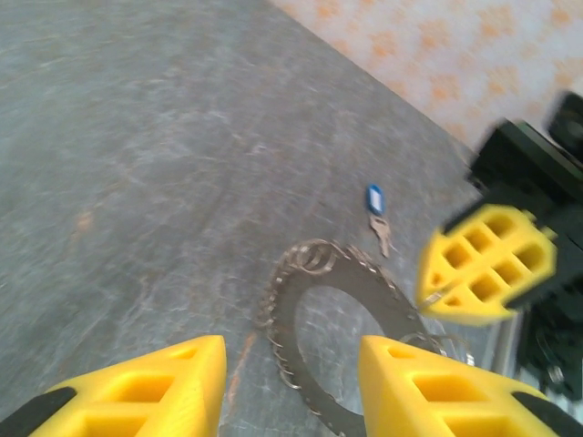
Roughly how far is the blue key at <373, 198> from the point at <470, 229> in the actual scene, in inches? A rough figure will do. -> 11 inches
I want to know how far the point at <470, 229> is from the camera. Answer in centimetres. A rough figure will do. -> 17 centimetres
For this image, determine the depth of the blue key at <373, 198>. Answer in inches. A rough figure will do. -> 17 inches
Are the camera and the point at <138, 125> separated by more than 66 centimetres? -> no
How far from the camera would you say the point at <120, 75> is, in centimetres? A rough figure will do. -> 42 centimetres
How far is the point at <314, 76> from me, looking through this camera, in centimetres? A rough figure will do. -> 58 centimetres
